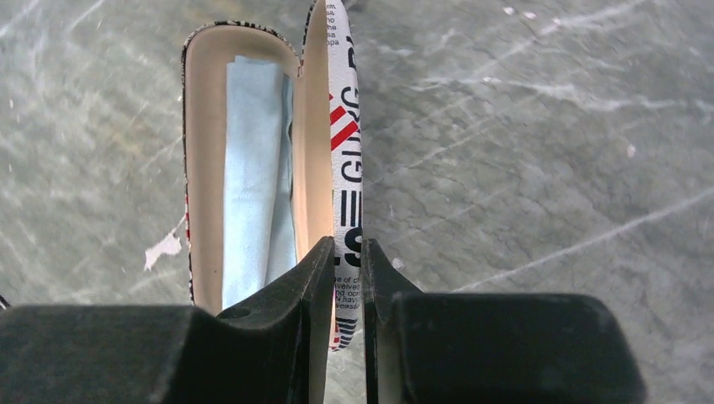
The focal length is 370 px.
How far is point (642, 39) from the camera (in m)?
0.175
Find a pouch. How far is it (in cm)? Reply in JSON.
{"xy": [313, 126], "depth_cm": 17.6}
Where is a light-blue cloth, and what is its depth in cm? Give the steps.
Pixel: (258, 227)
Edges: (224, 182), (290, 183)
Apparent span = √((290 - 224)² + (183 - 182)²) = 66 px
Physical span ≈ 3.4 cm
Distance from the camera = focal length · physical span / apparent span = 370 · 3.4 / 66 = 19.1 cm
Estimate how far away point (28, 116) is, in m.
0.249
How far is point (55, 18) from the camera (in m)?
0.239
